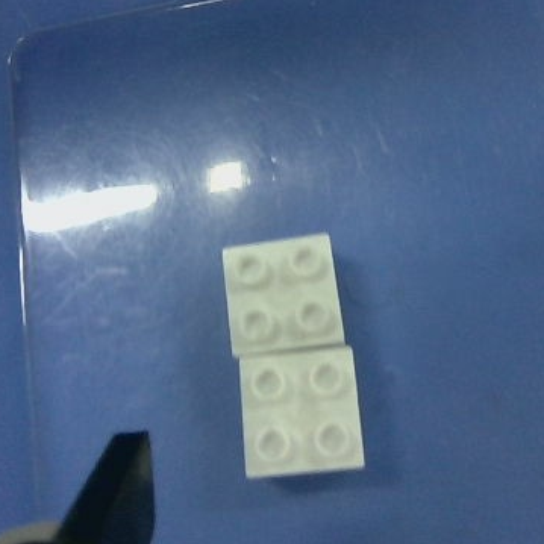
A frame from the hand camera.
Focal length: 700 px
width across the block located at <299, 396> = 3 cm
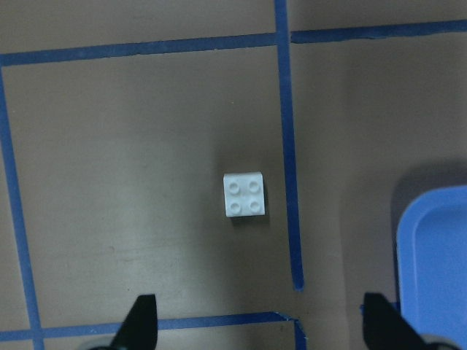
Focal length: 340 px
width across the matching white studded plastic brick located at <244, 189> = 3 cm
